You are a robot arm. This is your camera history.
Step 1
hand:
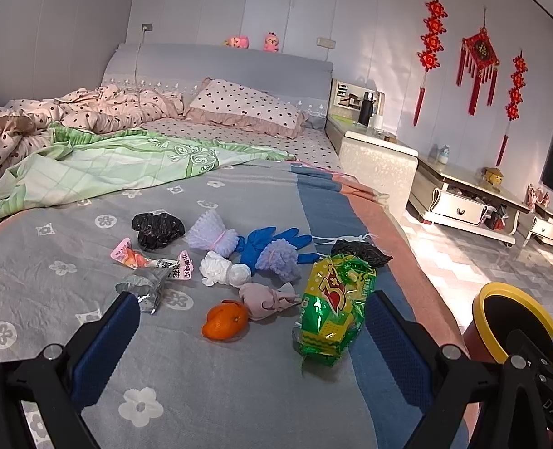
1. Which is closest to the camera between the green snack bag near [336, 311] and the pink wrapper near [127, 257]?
The green snack bag is the nearer one.
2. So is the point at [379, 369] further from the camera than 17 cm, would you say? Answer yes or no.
yes
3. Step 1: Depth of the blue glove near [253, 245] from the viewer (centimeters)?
Somewhere near 47.2 cm.
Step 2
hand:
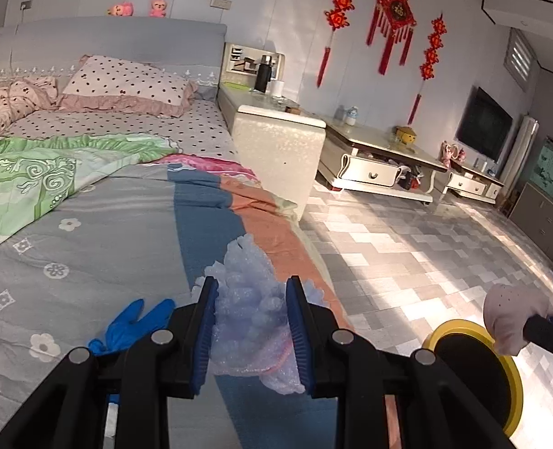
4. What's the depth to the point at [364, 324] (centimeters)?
I'd say 109.3 cm.
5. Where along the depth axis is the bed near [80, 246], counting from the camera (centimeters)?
40.2 cm from the camera.
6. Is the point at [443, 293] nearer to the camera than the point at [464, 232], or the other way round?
I'd say the point at [443, 293].
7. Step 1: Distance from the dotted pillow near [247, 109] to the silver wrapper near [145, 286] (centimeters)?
roughly 161.3 cm
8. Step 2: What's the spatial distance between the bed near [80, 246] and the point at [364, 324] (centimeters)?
Around 107.0 cm.
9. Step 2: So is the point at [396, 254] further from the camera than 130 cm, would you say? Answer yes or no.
yes
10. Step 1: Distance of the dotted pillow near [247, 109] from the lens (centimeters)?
Close to 169.2 cm.
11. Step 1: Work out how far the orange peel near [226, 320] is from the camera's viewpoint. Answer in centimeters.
The depth is 29.4 cm.
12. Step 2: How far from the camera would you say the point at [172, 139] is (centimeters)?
Approximately 103.4 cm.
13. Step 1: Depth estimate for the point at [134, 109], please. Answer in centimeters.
The depth is 143.3 cm.
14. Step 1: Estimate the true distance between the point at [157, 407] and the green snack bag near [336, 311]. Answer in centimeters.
Around 20.1 cm.
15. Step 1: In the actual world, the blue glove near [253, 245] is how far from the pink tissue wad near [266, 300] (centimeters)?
It comes to 15.5 cm.
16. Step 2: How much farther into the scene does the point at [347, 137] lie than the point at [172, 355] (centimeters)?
Close to 185.2 cm.
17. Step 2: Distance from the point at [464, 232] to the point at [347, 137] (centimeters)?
158.7 cm
